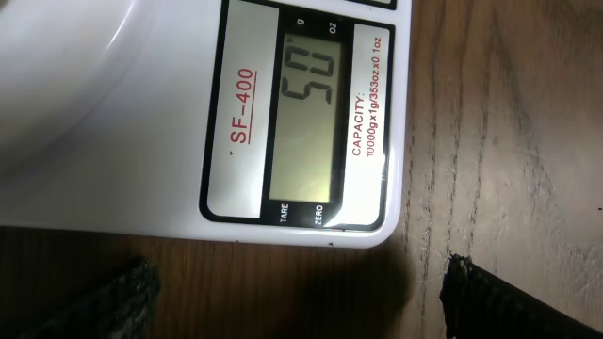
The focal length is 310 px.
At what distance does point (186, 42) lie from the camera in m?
0.09

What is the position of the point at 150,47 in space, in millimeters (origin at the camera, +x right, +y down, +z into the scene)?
(-45, -36, 88)

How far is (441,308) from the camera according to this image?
112mm

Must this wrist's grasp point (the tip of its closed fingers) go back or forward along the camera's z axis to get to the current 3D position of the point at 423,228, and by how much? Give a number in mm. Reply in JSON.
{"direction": "forward", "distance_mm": 19}

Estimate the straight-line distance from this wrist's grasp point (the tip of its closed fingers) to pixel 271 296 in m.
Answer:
0.02

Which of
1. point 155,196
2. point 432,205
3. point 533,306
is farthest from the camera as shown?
point 432,205

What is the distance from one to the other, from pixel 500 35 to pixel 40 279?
19.3cm

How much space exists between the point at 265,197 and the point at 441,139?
7.2cm

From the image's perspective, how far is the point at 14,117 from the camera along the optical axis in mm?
71

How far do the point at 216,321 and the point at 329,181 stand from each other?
0.06 m

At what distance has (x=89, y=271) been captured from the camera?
0.10 m

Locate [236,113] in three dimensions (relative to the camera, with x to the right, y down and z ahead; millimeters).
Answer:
(-20, -17, 92)

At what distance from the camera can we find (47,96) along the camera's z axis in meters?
0.07

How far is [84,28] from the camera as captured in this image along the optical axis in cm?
7.3

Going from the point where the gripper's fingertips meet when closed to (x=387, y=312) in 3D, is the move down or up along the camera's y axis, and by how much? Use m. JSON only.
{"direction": "down", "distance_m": 0.018}

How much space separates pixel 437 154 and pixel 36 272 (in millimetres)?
148

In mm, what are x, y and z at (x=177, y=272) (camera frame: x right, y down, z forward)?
(-44, 36, 106)

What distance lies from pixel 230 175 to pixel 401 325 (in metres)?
0.08

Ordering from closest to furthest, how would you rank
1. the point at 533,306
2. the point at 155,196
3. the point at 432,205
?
the point at 533,306 < the point at 155,196 < the point at 432,205

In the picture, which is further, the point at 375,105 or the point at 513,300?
the point at 375,105

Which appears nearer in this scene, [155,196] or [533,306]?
[533,306]

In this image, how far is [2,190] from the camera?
80mm

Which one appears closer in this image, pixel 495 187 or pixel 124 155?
pixel 124 155

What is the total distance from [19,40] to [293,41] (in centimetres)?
6.8

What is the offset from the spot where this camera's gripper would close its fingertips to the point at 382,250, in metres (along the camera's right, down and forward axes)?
(0.030, -0.004, 0.017)

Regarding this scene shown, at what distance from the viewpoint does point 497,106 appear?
0.12m

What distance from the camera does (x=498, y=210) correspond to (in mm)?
117
